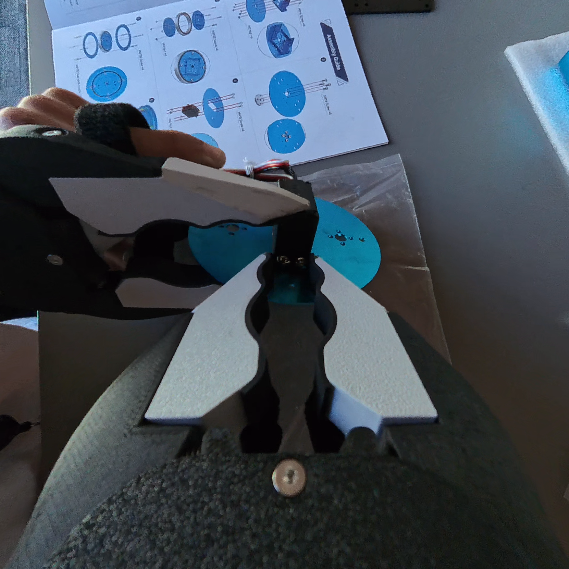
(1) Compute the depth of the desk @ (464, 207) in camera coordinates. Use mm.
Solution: about 216 millimetres
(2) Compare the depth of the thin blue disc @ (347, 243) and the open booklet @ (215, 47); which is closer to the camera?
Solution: the thin blue disc
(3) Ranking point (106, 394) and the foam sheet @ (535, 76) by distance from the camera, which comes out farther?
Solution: the foam sheet @ (535, 76)
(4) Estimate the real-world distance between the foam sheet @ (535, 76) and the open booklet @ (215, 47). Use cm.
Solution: about 29.0 centimetres
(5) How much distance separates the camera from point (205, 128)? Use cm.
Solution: about 25.3 centimetres
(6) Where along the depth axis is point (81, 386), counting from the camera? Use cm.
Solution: about 21.0 centimetres
